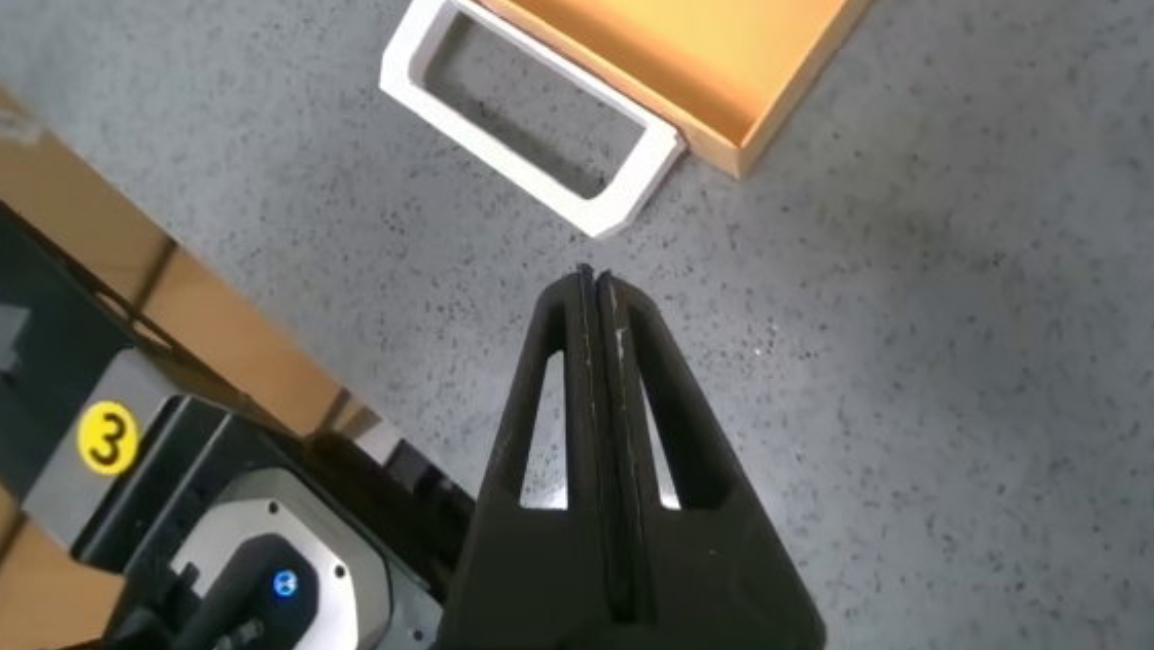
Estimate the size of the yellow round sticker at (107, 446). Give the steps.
Real size ≈ 4.8 cm
Edge pixels: (107, 402), (107, 474)
Apparent size = 474 − 402 = 72 px
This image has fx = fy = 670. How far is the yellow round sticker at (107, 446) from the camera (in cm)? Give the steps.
Depth = focal length × real size / apparent size = 670 × 4.8 / 72 = 44.7 cm
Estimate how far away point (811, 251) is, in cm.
30.0
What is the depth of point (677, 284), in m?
0.318
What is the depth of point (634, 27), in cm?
32.2
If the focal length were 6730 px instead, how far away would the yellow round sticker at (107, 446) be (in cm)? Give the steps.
Depth = focal length × real size / apparent size = 6730 × 4.8 / 72 = 448.7 cm
